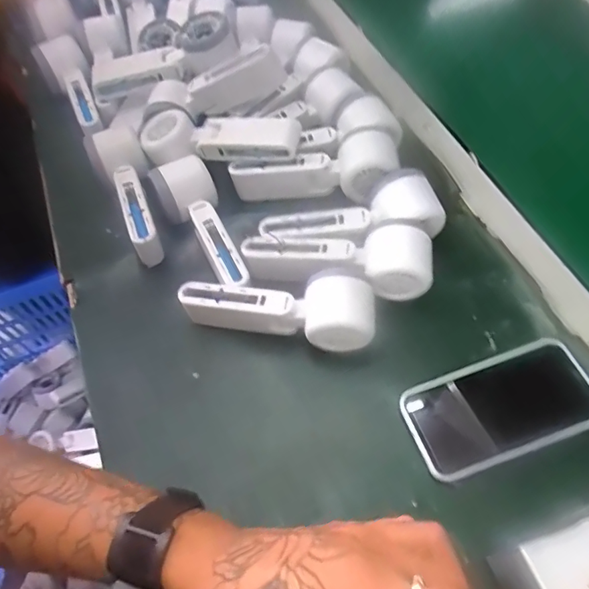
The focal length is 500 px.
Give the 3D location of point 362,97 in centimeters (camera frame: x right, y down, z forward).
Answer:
(6.9, -20.2, 51.8)

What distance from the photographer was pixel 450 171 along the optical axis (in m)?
0.53

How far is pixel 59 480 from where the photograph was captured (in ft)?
1.02

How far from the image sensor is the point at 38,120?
1.983 ft

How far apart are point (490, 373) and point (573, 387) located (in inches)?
2.42

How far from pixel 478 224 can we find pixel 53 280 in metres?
0.69

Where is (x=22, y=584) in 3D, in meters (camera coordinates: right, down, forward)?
(-0.246, 0.263, 0.439)

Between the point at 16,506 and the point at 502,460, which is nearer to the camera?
the point at 16,506

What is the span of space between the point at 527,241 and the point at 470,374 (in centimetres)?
16.1

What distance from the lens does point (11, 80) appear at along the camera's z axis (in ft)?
2.11

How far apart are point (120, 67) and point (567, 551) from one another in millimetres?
578

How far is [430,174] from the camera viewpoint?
1.713 feet

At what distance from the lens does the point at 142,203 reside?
1.572 feet

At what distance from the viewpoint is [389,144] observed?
517 millimetres

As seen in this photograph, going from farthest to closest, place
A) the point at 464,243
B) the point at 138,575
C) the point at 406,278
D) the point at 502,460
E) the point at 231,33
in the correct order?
the point at 231,33 → the point at 464,243 → the point at 406,278 → the point at 502,460 → the point at 138,575

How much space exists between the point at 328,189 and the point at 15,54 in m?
0.40

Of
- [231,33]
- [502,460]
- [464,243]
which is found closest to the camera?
[502,460]

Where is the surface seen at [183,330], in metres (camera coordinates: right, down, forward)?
(-0.104, 0.033, 0.462)

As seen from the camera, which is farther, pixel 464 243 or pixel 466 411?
pixel 464 243

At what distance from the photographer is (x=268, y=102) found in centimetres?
54.3

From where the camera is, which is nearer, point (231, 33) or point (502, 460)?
point (502, 460)

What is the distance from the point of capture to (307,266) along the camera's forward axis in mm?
445

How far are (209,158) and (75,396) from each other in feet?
2.18
